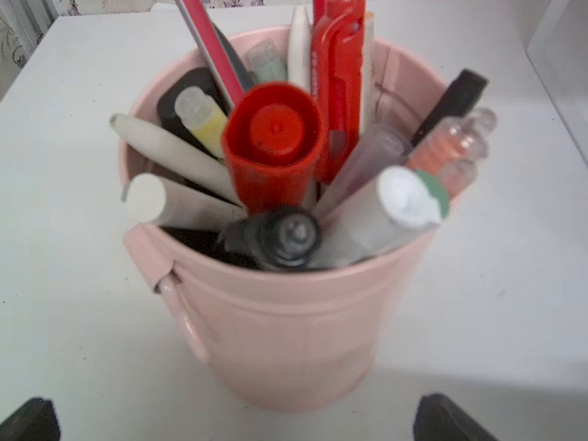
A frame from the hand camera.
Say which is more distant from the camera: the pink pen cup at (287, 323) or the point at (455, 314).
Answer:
point at (455, 314)
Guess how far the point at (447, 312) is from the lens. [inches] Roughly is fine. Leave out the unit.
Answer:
8
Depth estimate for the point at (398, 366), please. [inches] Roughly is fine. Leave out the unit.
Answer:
7
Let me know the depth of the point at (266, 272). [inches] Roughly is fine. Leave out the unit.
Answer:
3
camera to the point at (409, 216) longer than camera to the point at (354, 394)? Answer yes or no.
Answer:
No
